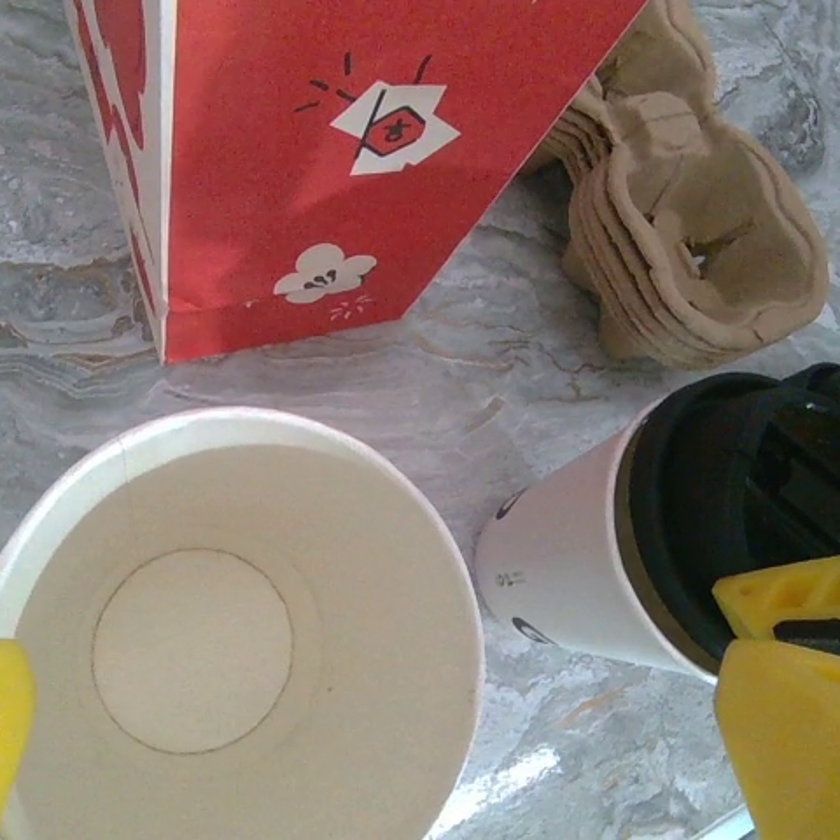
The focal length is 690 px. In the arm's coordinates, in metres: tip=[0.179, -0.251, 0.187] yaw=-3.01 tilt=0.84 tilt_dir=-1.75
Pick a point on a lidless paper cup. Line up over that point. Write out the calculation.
Lidless paper cup: pixel (233, 630)
Where the gripper would land: (232, 672)
Offset right in the image ≈ 0.000 m
Offset up in the image ≈ 0.013 m
Image right, in the arm's axes = (cos(yaw), sin(yaw)) = (cos(-3.01), sin(-3.01)) = (-0.991, -0.131)
Image up, in the arm's axes = (-sin(yaw), cos(yaw)) = (0.131, -0.991)
Move = offset right × image right + offset up × image up = 0.000 × (-0.991, -0.131) + 0.013 × (0.131, -0.991) = (0.002, -0.013) m
Target = tip + move = (0.179, -0.251) + (0.002, -0.013) = (0.181, -0.264) m
Length of the move = √(0.002² + (-0.013)²) = 0.013 m
Lined up to begin with (within 0.02 m)? 0.013 < 0.02, so yes
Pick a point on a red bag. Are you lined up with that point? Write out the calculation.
Red bag: pixel (321, 158)
Where the gripper would land: (232, 672)
Offset right in the image ≈ 0.001 m
Offset up in the image ≈ 0.125 m
Image right, in the arm's axes = (cos(yaw), sin(yaw)) = (cos(-3.01), sin(-3.01)) = (-0.991, -0.131)
Image up, in the arm's axes = (-sin(yaw), cos(yaw)) = (0.131, -0.991)
Move = offset right × image right + offset up × image up = 0.001 × (-0.991, -0.131) + 0.125 × (0.131, -0.991) = (0.015, -0.124) m
Target = tip + move = (0.179, -0.251) + (0.015, -0.124) = (0.194, -0.375) m
Length of the move = √(0.015² + (-0.124)²) = 0.125 m
Lined up (within 0.02 m)? 0.125 ≥ 0.02, so no
